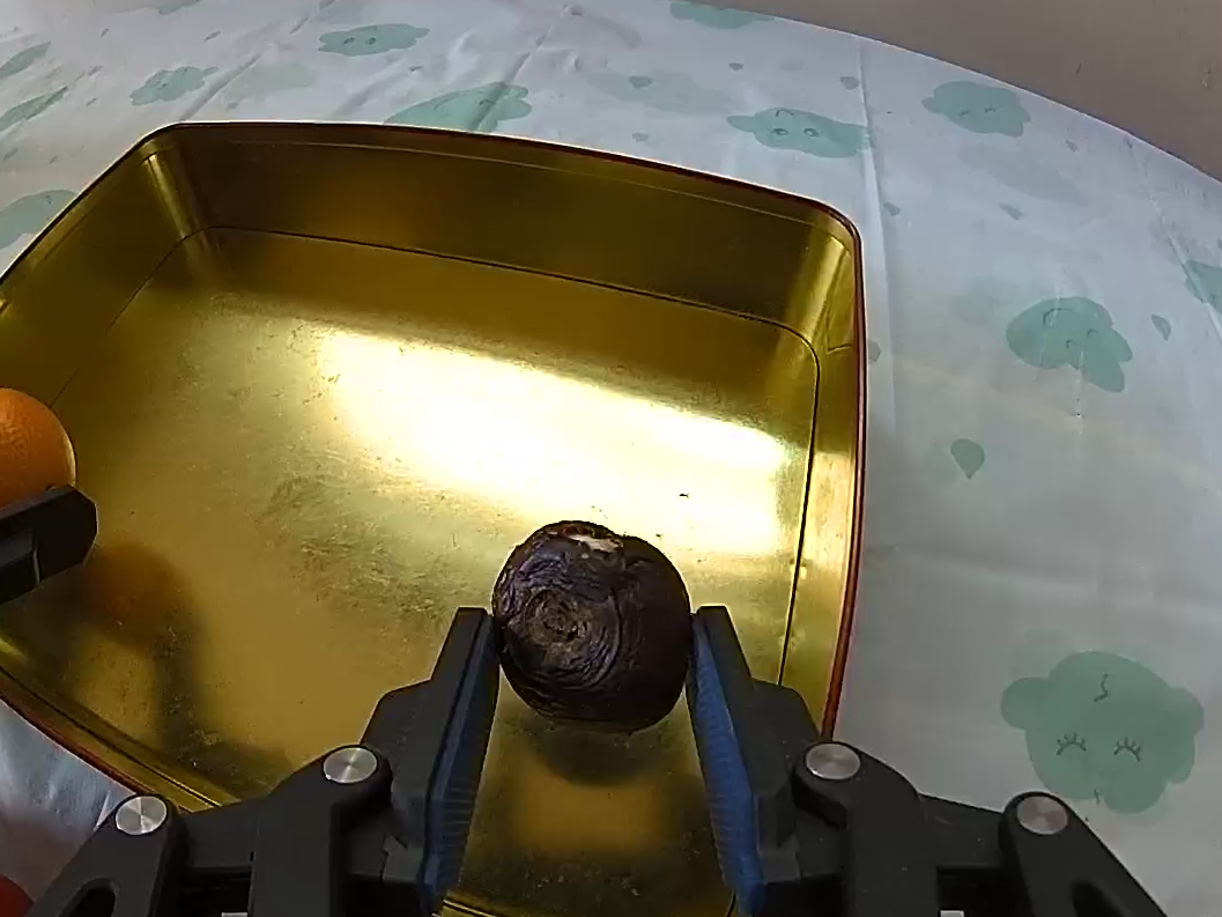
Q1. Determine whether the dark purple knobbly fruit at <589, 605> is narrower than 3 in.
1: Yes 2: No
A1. 1

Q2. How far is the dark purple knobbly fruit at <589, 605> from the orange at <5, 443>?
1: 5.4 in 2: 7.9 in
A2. 1

